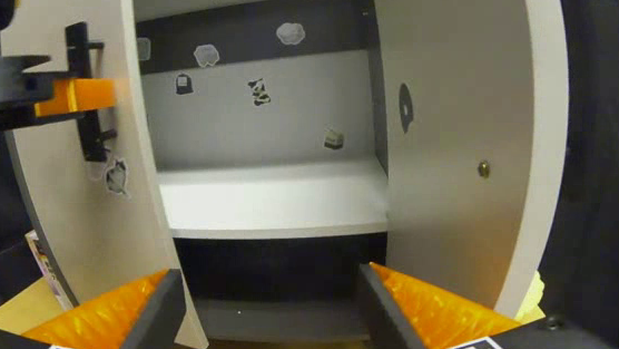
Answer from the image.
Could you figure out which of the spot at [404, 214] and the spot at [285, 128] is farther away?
The spot at [285, 128] is further away.
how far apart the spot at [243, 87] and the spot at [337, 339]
That's roughly 0.497 m.
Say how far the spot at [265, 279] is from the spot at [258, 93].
My estimate is 0.375 m.
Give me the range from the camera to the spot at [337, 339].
It's 0.457 m away.
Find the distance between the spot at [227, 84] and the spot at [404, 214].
Close to 0.441 m.
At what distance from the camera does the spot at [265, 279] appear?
It's 0.598 m away.
